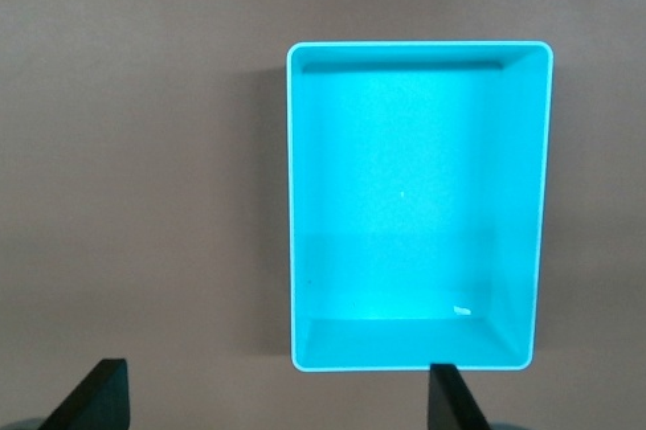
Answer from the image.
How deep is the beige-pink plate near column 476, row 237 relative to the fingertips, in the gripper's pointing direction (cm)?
not visible
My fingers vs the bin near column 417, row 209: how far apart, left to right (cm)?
right 13 centimetres
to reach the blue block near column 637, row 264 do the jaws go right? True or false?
no blue block in view
